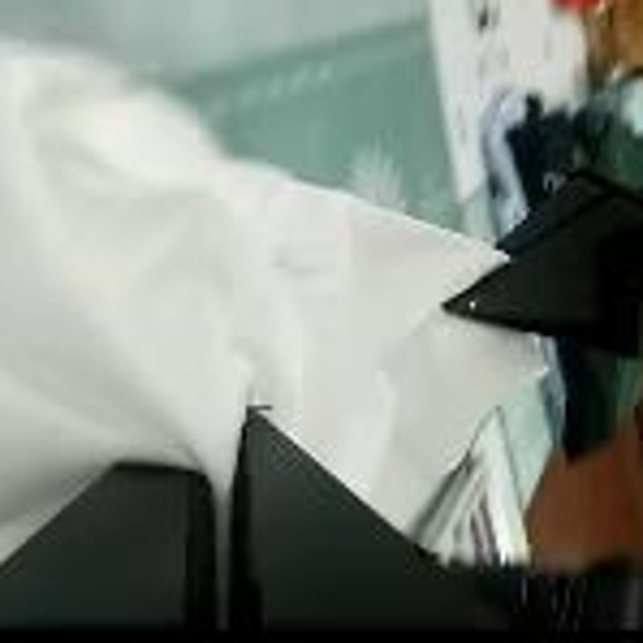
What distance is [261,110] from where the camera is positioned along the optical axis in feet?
1.82

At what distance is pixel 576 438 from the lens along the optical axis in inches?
42.91

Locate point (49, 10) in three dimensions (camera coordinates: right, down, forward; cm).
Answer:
(-10.6, -12.2, 39.4)

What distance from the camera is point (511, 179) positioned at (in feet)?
3.17

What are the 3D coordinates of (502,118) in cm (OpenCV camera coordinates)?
(16.6, -18.7, 96.4)

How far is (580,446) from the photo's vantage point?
1086 millimetres

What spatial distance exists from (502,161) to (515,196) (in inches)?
1.60

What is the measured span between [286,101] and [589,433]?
633 mm

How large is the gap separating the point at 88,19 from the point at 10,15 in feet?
0.16

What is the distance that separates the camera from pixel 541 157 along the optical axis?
1074 millimetres

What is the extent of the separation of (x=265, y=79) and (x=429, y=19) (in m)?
0.29

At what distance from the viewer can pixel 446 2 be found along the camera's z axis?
0.85 metres

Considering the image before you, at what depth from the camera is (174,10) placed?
0.47 m

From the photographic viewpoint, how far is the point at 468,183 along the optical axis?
2.811ft

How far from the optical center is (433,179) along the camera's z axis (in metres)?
0.78

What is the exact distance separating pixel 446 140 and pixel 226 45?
0.33 meters

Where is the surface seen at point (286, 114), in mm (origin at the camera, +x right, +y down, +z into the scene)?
(-19, -117, 582)
